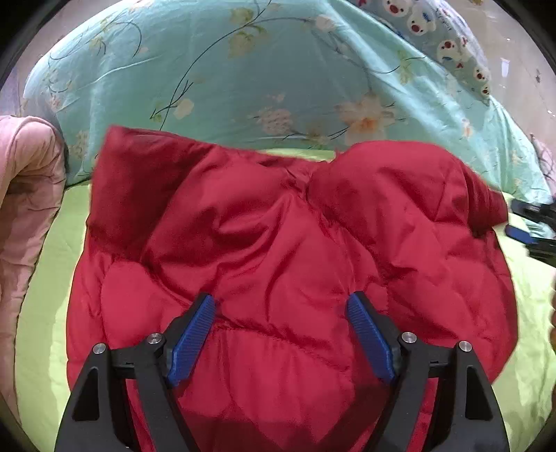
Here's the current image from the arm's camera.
> how far away is point 341,68 from the camera in this shot
(a) 0.26 metres
(b) 0.58 metres
(a) 0.26 metres
> what's the real distance point 184,372 to point 263,78
(a) 0.56 metres
(b) 0.37 metres
(b) 0.37 metres
> does point 364,315 sit closer to the lens than point 438,143 does
(a) No
(b) Yes
(b) Yes
> Find the depth of point 184,372.
(a) 0.04 metres
(b) 0.06 metres
(b) 0.06 metres
> So how far is point 341,68 from point 395,62?
(a) 0.34 metres
(b) 0.11 metres
(c) 0.19 metres
(b) 0.11 metres
> Depth to point 395,62, please.
(a) 0.44 metres
(b) 0.24 metres
(c) 0.81 metres
(d) 0.13 metres
(b) 0.24 metres
